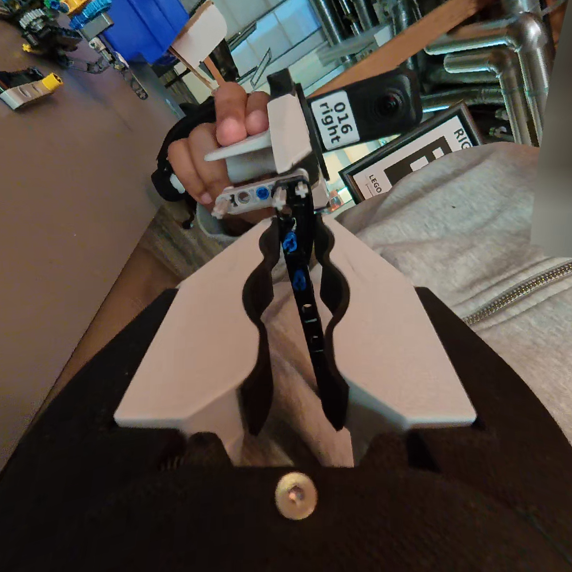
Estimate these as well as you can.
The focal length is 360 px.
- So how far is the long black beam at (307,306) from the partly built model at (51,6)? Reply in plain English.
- approx 249 mm
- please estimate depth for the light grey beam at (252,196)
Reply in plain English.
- Around 139 mm.
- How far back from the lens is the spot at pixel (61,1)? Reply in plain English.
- Its depth is about 222 mm.
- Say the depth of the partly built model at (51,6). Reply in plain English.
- It's about 214 mm away.
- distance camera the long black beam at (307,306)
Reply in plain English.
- Depth: 148 mm.
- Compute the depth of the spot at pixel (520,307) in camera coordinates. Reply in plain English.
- It's roughly 187 mm from the lens.
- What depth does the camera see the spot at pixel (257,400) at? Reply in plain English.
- Around 76 mm.
